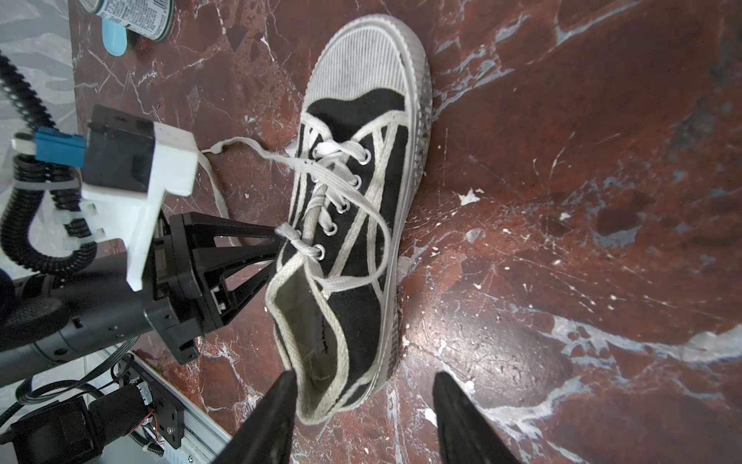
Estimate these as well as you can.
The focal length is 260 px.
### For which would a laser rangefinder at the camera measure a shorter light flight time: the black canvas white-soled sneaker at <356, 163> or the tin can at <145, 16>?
the black canvas white-soled sneaker

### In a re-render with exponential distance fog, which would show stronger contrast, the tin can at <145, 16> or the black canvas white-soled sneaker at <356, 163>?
the black canvas white-soled sneaker

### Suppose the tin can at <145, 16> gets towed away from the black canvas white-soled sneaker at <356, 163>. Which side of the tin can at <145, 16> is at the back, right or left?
right

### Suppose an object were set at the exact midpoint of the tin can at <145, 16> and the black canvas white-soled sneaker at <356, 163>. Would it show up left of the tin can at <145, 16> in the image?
no

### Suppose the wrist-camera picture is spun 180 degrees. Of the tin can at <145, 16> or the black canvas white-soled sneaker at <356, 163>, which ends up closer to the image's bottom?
the tin can

